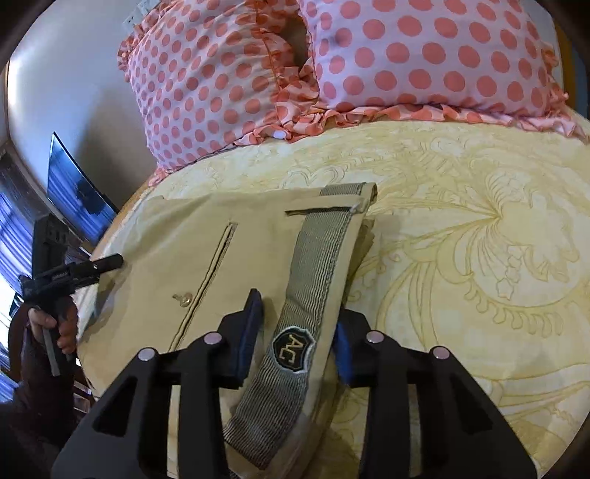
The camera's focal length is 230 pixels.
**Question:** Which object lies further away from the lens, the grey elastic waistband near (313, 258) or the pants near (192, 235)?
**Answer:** The pants.

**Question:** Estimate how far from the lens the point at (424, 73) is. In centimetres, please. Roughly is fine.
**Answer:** 17 centimetres.

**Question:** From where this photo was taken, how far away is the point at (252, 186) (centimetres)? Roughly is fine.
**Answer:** 25 centimetres.

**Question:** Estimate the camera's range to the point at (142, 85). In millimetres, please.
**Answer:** 349 millimetres.

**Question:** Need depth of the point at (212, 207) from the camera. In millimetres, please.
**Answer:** 223 millimetres.

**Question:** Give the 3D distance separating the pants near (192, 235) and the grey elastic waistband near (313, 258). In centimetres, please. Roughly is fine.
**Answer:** 14 centimetres.

